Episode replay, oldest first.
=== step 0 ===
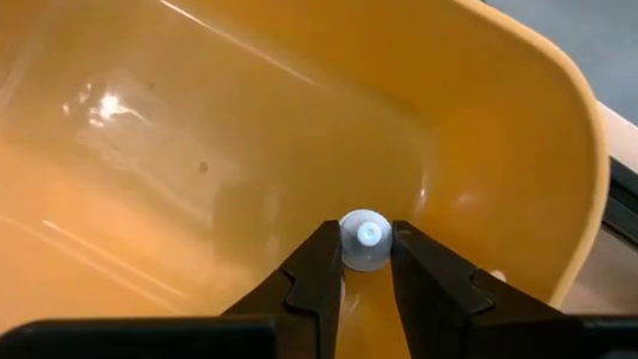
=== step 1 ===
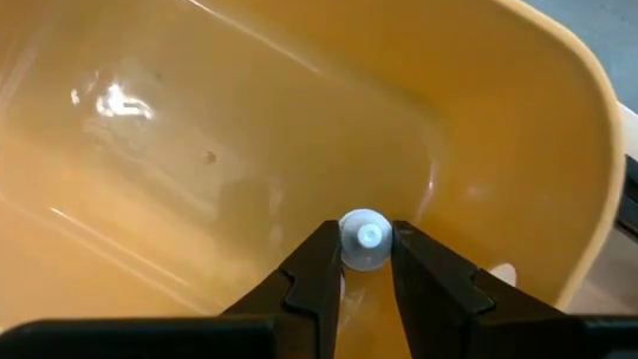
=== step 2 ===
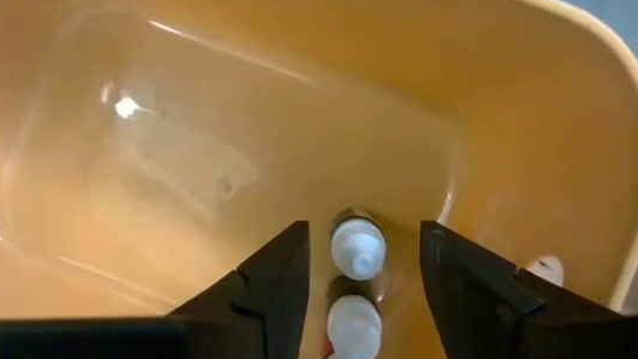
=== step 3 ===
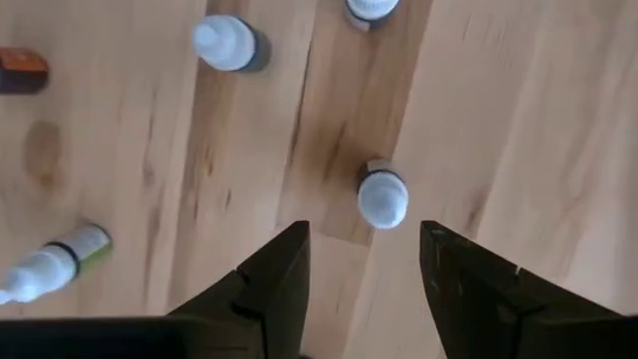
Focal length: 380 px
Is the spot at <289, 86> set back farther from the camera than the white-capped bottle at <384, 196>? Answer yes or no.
Yes.
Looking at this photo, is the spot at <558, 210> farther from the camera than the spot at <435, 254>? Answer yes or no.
Yes.
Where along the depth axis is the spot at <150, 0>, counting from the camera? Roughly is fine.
16 cm.
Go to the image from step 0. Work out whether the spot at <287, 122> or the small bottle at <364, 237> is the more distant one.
The spot at <287, 122>.
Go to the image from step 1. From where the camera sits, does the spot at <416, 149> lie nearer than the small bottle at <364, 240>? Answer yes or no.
No.
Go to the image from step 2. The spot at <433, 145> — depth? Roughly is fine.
15 cm.
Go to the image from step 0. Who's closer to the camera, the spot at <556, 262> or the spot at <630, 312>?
The spot at <556, 262>.
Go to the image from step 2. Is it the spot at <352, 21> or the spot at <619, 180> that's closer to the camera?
The spot at <619, 180>.
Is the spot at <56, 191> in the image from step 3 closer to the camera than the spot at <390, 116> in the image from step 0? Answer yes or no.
No.
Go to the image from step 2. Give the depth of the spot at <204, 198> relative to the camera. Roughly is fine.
16 cm.
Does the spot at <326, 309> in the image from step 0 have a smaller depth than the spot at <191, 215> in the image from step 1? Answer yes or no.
Yes.
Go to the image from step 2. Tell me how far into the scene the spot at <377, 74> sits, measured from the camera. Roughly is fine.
14 cm.
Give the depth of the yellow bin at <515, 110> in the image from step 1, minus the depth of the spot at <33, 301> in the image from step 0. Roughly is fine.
-5 cm.
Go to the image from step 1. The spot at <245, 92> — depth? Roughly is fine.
15 cm.
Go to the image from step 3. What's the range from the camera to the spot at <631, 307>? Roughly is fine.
17 cm.
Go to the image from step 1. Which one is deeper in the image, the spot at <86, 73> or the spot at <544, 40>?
The spot at <86, 73>.
